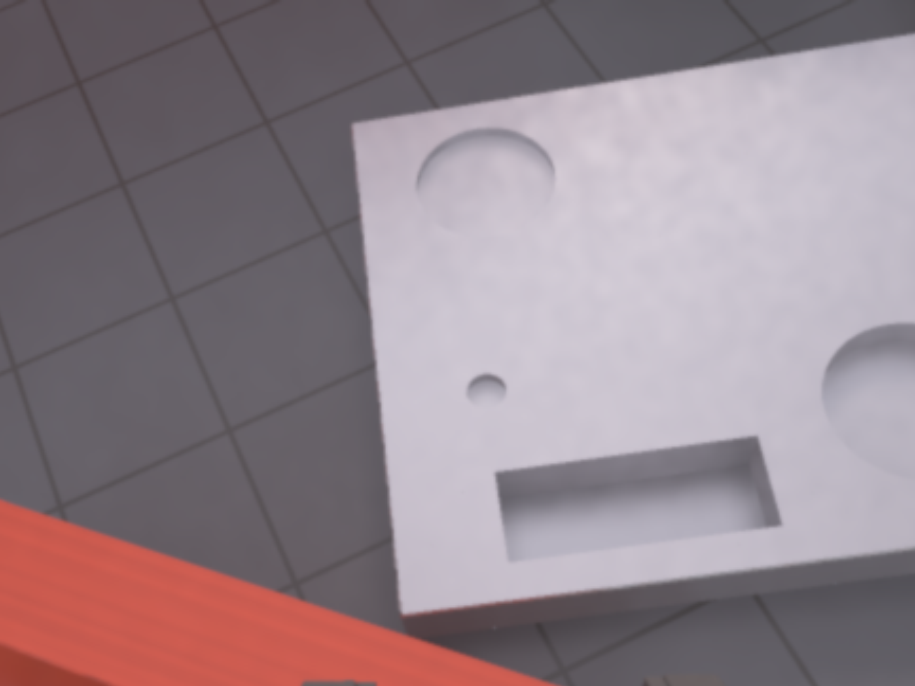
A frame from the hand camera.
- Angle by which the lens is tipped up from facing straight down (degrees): 32°
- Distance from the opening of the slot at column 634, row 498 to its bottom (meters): 0.016 metres
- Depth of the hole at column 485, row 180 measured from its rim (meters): 0.003 metres
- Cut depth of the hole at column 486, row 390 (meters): 0.003 metres
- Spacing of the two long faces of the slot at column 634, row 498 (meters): 0.024 metres
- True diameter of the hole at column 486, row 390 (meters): 0.010 metres
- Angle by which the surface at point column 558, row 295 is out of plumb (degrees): 90°
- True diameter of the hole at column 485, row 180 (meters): 0.040 metres
